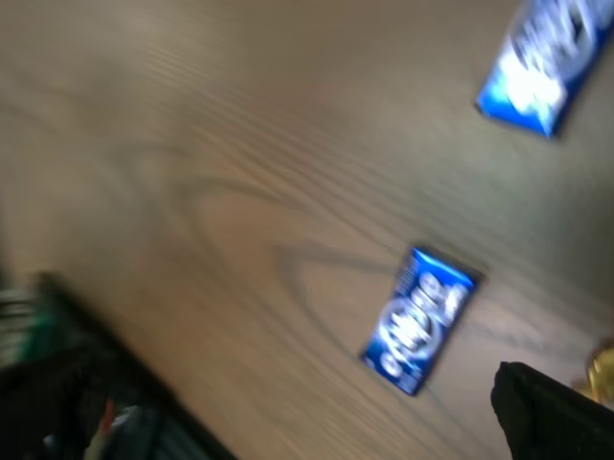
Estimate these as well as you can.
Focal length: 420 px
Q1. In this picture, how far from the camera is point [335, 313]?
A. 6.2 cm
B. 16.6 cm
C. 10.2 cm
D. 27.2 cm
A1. D

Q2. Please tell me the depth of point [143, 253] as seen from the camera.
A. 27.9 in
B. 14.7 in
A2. B

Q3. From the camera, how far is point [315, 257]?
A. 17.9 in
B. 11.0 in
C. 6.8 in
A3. B

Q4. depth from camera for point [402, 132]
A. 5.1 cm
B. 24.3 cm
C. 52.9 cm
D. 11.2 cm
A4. B

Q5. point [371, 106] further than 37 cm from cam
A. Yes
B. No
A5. B

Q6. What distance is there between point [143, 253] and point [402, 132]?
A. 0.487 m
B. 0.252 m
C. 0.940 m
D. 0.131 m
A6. B

